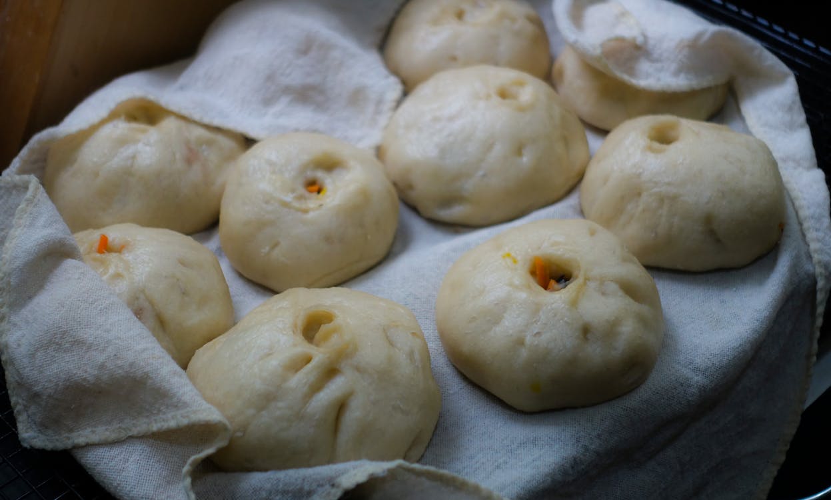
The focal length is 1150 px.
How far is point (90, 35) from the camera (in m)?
0.502
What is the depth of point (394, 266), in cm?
47.9
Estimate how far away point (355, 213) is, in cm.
46.2
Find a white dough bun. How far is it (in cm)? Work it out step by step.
Pixel: (320, 383)
Endpoints: (195, 385), (432, 378)
Size in the image = √((432 - 195)² + (385 - 378)²) = 237 px
Real size ≈ 8.0 cm
Depth = focal length · real size / size in the image = 1150 · 8.0 / 237 = 38.8 cm
